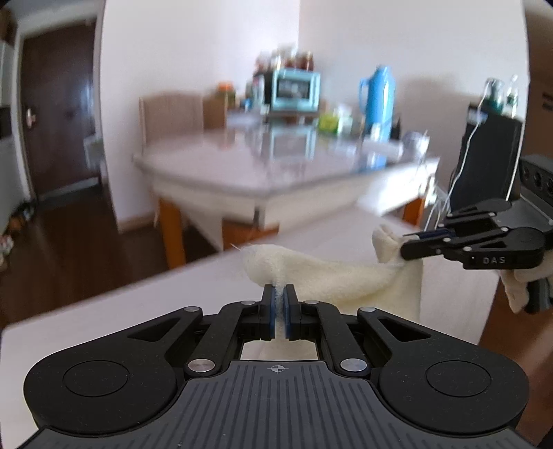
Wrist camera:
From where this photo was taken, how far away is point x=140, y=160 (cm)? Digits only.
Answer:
60.5
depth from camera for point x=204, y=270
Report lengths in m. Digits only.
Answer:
0.390
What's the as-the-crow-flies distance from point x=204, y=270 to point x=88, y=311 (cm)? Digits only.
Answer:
19.7
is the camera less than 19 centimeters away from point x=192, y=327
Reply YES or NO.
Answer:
YES
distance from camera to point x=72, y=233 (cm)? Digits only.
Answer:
163.6
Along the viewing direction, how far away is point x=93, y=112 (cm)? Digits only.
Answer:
226.4
